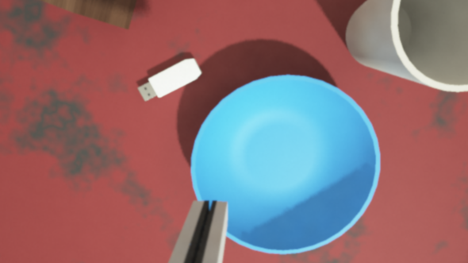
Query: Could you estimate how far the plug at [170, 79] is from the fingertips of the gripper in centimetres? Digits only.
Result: 13.5
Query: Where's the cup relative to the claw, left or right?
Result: right
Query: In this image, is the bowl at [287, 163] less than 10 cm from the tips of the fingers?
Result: no
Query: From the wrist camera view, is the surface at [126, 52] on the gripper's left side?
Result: yes
